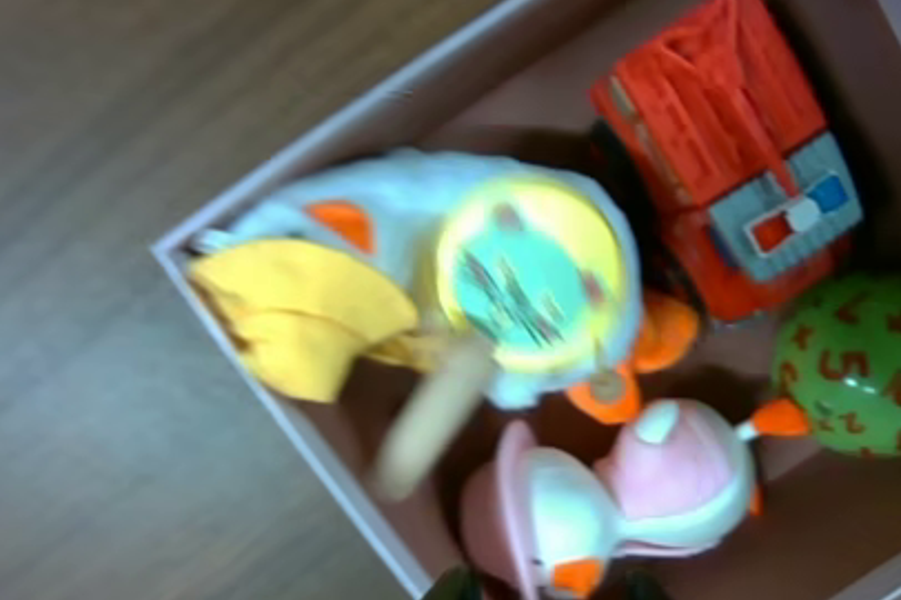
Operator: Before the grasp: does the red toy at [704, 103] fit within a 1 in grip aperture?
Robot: no
